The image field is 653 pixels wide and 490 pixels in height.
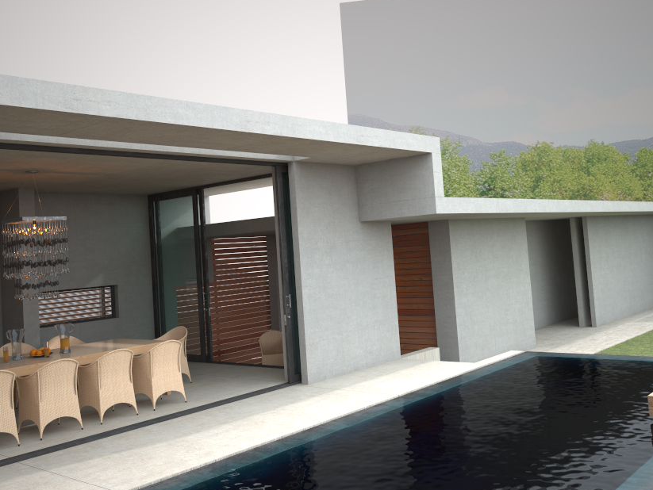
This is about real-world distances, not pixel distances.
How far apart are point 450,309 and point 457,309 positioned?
0.14m

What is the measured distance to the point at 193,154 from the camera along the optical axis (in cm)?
904

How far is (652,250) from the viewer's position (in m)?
22.7

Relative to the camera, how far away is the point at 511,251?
15289 mm

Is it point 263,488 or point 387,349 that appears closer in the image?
point 263,488

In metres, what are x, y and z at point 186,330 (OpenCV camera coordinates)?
(-2.18, 1.32, 11.11)

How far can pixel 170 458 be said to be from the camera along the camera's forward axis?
705cm

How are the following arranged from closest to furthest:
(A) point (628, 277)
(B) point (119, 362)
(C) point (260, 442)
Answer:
1. (C) point (260, 442)
2. (B) point (119, 362)
3. (A) point (628, 277)

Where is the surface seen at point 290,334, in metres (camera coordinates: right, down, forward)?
(-0.53, 1.30, 10.37)

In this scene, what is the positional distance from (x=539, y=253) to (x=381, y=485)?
1508 cm

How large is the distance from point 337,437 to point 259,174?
564 centimetres

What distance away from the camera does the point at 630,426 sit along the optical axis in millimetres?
6856

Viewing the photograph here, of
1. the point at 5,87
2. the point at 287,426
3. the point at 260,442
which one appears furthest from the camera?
the point at 287,426

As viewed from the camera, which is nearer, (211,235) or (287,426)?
(287,426)

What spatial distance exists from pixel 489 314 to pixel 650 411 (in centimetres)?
739

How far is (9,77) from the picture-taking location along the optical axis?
18.9 ft

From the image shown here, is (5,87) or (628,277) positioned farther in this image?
(628,277)

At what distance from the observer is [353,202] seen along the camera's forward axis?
11.3m

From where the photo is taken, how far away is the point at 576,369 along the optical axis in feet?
32.4

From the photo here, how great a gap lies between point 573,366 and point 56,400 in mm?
6914

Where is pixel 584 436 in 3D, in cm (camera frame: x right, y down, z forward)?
(244, 181, 666)

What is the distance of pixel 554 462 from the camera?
19.7 feet

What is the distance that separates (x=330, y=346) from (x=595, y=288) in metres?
10.8
